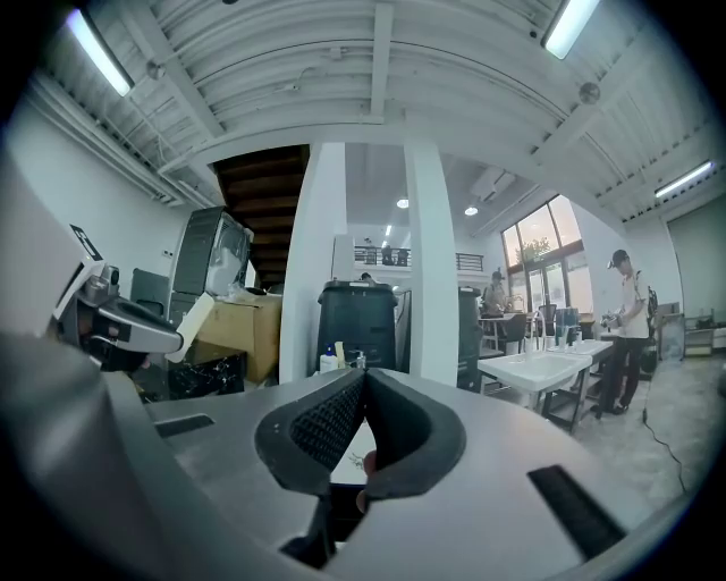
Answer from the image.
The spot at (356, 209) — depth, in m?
~5.194 m

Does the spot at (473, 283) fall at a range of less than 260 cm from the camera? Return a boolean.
False

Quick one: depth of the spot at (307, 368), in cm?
~131.0 cm

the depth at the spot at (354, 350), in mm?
~1137 mm

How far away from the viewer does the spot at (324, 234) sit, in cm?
~187.2 cm

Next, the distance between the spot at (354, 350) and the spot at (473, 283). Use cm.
~548.1 cm

